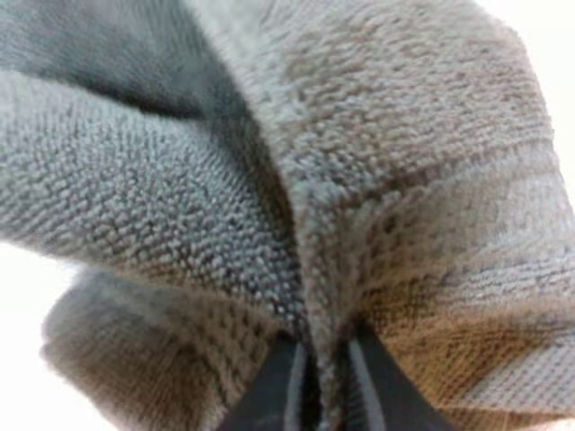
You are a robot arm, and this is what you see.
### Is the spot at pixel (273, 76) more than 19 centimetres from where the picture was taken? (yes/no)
No

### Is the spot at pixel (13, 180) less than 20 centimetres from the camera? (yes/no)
Yes

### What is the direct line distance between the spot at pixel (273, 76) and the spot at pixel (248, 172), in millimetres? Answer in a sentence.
The distance of the spot at pixel (273, 76) from the spot at pixel (248, 172) is about 22 millimetres.

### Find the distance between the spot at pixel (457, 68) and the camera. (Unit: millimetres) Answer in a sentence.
Seen from the camera, the spot at pixel (457, 68) lies at a depth of 122 millimetres.

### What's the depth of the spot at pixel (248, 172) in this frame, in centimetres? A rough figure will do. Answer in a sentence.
Measured from the camera, the spot at pixel (248, 172) is 12 centimetres away.

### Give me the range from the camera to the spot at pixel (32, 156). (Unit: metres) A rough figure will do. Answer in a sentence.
Along the camera's viewing axis, the spot at pixel (32, 156) is 0.12 metres out.

